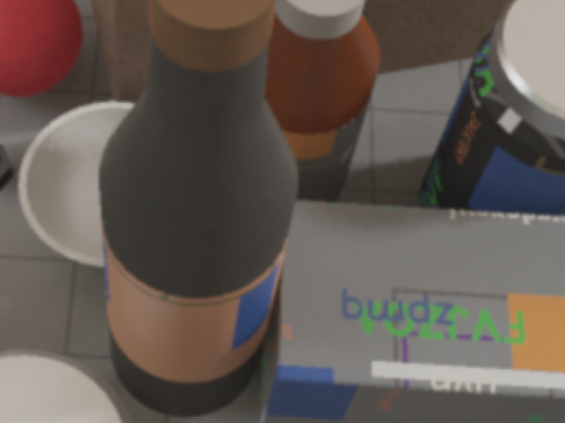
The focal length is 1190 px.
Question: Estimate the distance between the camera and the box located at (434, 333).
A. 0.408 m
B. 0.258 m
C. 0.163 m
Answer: A

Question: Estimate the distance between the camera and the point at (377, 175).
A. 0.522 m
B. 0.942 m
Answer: A

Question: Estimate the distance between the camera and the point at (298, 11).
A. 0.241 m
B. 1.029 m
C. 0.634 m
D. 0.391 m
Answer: D

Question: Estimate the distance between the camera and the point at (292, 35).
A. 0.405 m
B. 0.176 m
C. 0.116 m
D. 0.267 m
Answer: A

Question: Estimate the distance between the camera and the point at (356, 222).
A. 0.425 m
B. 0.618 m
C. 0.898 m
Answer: A

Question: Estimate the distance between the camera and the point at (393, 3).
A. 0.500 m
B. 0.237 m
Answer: A

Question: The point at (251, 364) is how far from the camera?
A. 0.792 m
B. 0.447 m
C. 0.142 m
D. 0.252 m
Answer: B

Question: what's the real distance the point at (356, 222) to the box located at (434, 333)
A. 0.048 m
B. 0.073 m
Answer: A

